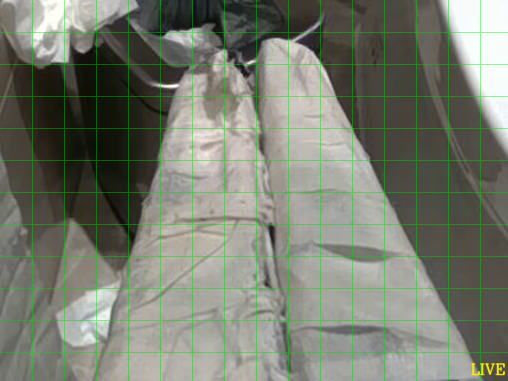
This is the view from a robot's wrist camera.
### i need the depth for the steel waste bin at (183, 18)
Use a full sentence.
The depth of the steel waste bin at (183, 18) is 0.846 m.

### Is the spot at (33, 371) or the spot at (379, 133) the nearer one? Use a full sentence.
Depth-wise, of the spot at (33, 371) and the spot at (379, 133), the nearer is the spot at (33, 371).

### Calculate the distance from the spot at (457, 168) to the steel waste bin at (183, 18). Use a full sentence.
The steel waste bin at (183, 18) lies at a distance from the spot at (457, 168) of about 0.395 m.

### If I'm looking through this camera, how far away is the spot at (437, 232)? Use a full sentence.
From the lens, the spot at (437, 232) is about 0.808 m away.

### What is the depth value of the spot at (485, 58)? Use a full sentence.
Looking through the camera, the spot at (485, 58) is about 0.500 m away.

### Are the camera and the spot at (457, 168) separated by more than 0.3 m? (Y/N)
Y

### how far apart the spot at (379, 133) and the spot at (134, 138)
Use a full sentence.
Going straight from the spot at (379, 133) to the spot at (134, 138) covers 0.344 m.

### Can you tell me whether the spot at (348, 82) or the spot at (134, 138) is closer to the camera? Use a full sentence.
Weighing the spot at (348, 82) against the spot at (134, 138) for camera distance, the nearer is the spot at (134, 138).

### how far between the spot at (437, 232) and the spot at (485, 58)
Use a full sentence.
The spot at (485, 58) lies at a distance from the spot at (437, 232) of about 0.330 m.

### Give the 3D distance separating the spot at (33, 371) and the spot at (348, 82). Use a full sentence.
The distance from the spot at (33, 371) to the spot at (348, 82) is 0.723 m.

